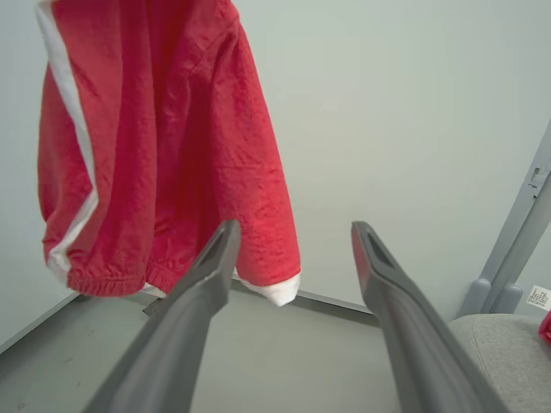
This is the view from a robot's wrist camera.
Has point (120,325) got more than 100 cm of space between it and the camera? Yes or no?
No

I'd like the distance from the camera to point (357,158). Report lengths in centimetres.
~59.7 cm

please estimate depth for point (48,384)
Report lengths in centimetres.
~57.3 cm

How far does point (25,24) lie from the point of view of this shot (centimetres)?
~47.6 cm

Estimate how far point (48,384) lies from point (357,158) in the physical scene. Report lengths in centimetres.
~80.0 cm

